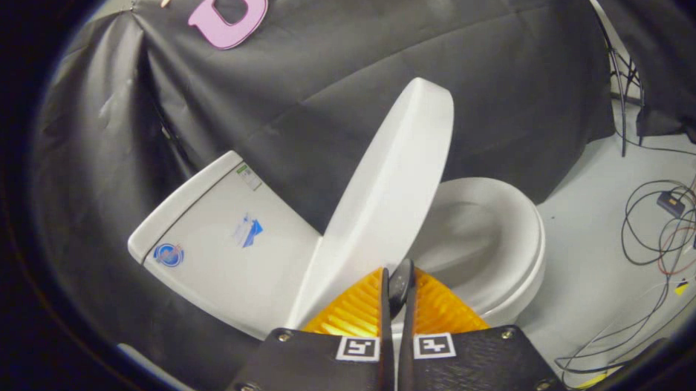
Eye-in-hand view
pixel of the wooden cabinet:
No wooden cabinet visible.
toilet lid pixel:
(390, 192)
